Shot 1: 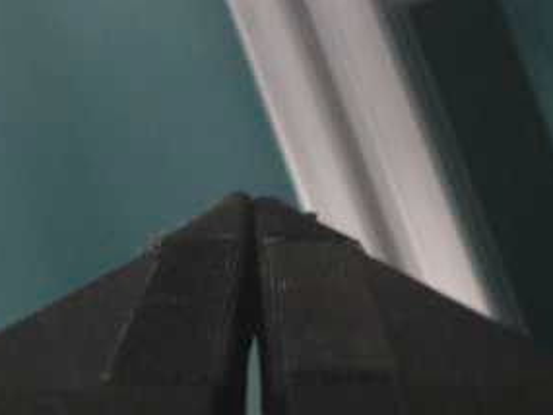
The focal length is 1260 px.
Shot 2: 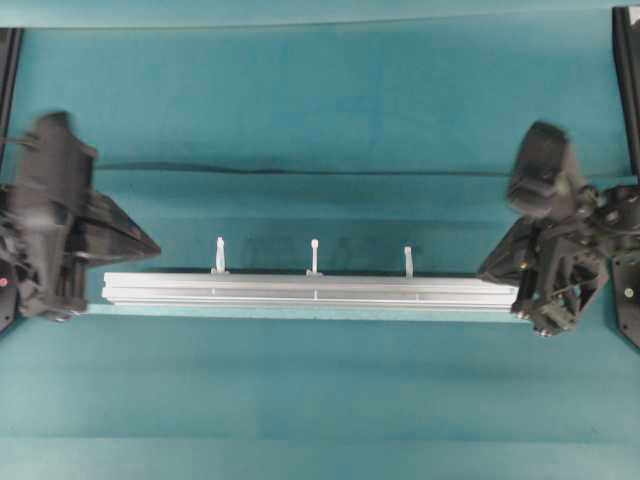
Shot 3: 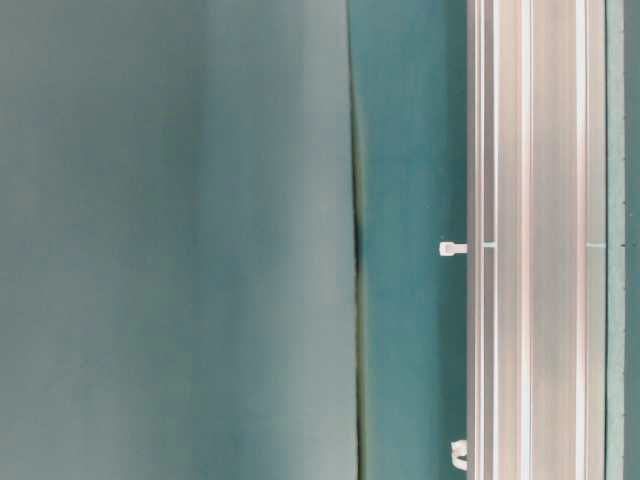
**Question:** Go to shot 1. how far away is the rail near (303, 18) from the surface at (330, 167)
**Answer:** roughly 3.1 cm

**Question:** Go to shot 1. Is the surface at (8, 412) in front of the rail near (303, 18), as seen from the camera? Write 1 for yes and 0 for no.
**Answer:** 1

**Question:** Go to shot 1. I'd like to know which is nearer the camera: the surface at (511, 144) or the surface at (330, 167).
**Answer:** the surface at (330, 167)

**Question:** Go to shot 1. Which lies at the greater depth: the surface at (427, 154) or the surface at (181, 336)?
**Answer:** the surface at (427, 154)

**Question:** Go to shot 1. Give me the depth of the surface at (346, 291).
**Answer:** roughly 11.3 cm

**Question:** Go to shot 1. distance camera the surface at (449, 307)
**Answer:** roughly 10.8 cm

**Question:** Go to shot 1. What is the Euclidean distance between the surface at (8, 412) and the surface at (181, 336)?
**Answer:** roughly 2.0 cm

